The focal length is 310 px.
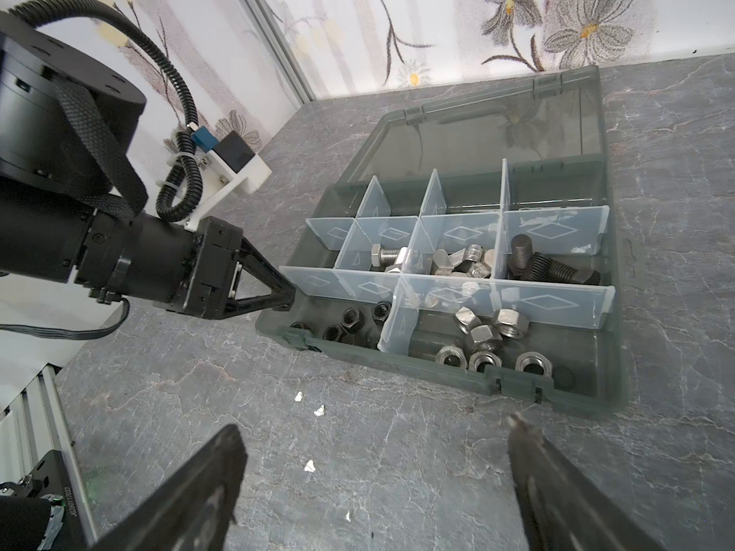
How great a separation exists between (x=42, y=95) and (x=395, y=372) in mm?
270

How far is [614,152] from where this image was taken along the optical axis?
1.002ft

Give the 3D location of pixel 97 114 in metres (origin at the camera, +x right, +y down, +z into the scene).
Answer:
(-0.138, -0.078, 0.161)

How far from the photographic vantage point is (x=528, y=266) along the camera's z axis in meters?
0.248

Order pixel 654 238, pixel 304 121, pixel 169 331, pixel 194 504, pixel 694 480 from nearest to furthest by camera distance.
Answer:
1. pixel 194 504
2. pixel 694 480
3. pixel 654 238
4. pixel 169 331
5. pixel 304 121

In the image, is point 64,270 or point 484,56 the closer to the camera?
point 64,270

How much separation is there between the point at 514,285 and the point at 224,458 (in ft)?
0.632

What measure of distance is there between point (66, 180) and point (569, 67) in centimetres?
58.1

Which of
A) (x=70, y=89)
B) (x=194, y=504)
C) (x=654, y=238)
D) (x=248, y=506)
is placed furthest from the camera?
(x=248, y=506)

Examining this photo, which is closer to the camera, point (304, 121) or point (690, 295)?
point (690, 295)

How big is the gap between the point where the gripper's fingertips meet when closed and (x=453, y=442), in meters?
0.165

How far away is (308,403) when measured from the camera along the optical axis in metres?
0.301

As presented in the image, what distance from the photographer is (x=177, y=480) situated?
7.1cm

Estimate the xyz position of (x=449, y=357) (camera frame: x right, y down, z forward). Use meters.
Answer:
(0.067, 0.061, 0.254)

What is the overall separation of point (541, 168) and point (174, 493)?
316mm

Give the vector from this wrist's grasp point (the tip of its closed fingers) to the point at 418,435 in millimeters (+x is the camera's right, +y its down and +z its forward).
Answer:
(39, 69, 149)

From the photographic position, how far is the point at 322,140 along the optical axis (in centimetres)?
59.6

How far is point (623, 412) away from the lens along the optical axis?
199 millimetres

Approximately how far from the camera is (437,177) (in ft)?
1.060

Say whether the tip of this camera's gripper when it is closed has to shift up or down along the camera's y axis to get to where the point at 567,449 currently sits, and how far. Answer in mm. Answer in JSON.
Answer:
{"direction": "down", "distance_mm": 58}

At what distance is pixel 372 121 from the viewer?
55.6 centimetres

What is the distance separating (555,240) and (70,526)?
1.752 feet

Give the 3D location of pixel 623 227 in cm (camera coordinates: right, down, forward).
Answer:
(22.0, -3.9, 26.1)

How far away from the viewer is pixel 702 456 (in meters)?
0.175

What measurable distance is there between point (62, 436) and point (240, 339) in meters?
0.283

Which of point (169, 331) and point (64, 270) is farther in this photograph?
point (169, 331)

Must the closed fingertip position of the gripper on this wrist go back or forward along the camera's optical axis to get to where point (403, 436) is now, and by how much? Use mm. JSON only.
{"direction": "forward", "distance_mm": 153}
